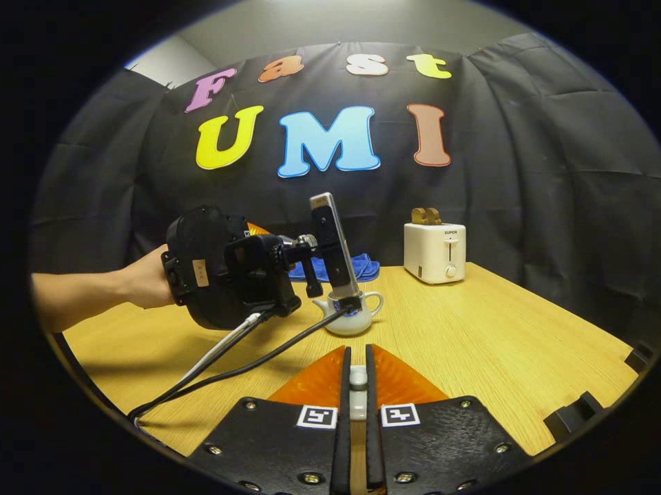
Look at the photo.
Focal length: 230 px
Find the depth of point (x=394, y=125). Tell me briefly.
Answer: It's about 65.7 cm away.
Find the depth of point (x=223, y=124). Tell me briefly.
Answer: It's about 70.4 cm away.
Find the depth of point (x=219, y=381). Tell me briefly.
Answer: It's about 19.9 cm away.
